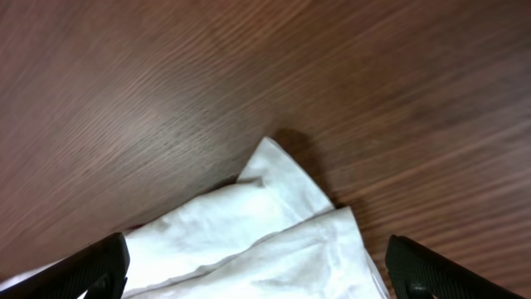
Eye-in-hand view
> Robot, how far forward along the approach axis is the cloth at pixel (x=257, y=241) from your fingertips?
0.086 m in the pointing direction.
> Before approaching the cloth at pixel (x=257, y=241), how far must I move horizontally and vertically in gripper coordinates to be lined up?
Move 0.005 m to the left and 0.079 m down.
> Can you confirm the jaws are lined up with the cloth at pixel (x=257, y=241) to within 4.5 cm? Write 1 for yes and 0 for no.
0
